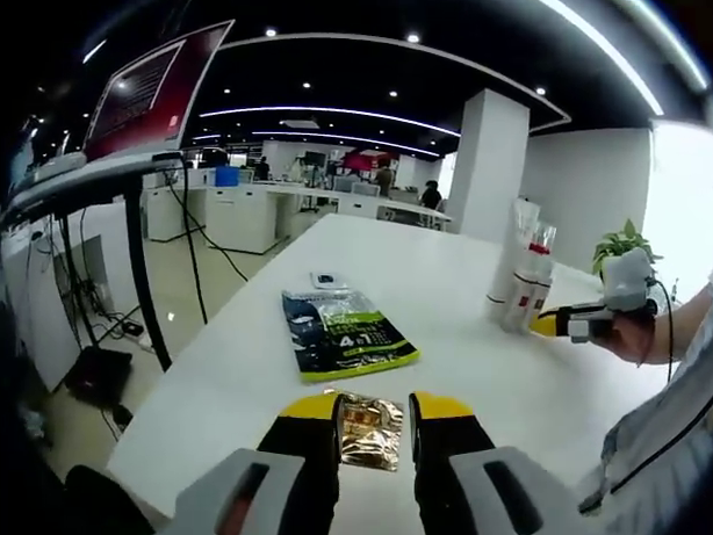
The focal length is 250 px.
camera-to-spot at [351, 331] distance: 257mm
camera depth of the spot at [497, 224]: 2633mm
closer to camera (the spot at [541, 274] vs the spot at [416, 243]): The spot at [541, 274]
